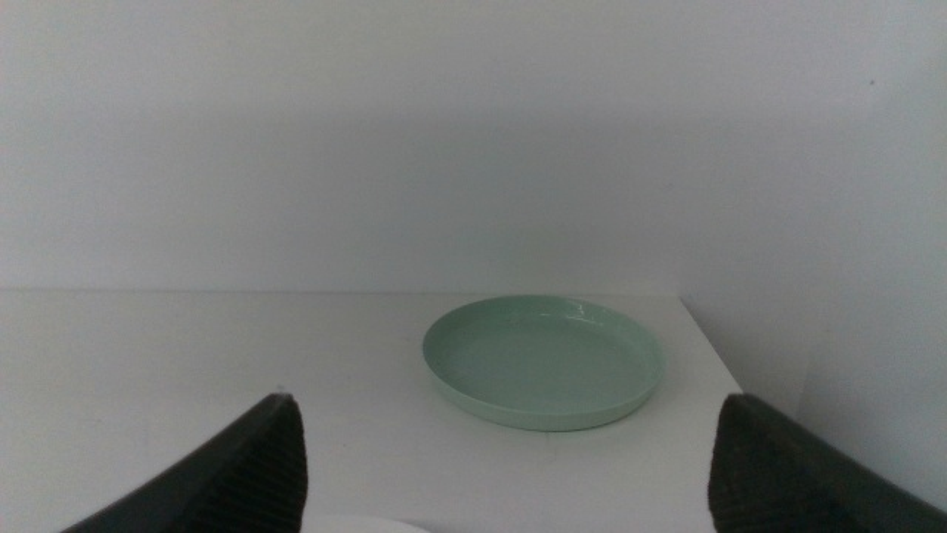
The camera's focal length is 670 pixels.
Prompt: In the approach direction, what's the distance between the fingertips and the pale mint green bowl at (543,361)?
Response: About 15.2 inches along the axis.

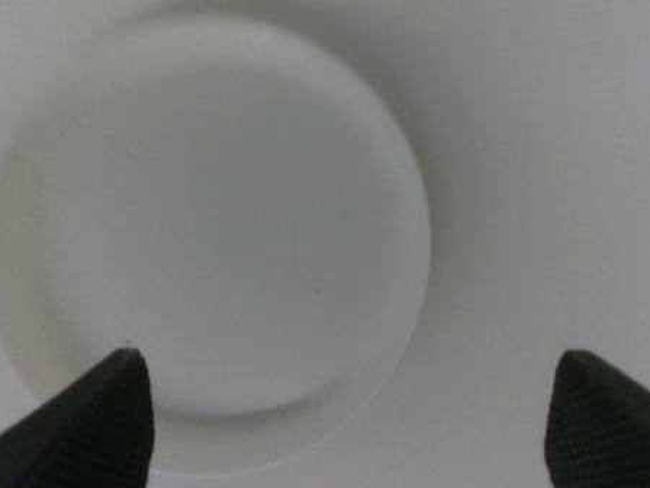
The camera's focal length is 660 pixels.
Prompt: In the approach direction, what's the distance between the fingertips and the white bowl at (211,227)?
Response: About 6.3 inches along the axis.

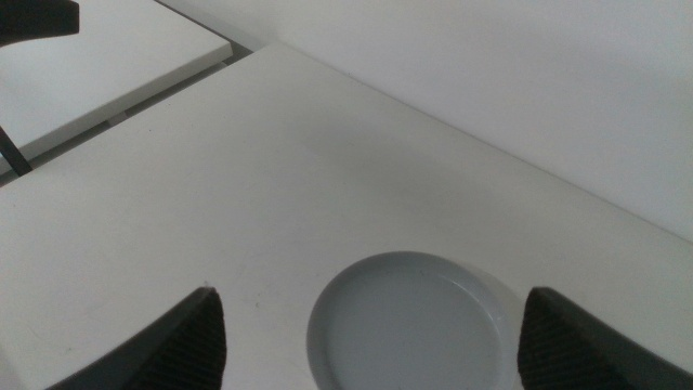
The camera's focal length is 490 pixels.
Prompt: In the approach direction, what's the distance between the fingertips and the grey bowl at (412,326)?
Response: About 12.1 inches along the axis.

